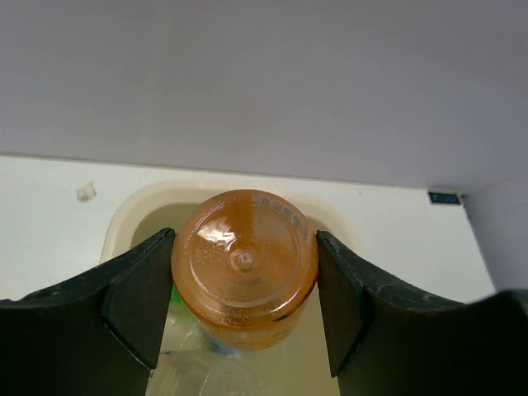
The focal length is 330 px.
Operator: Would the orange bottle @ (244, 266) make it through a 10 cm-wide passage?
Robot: yes
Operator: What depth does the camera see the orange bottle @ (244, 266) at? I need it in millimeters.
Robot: That's 122 mm.
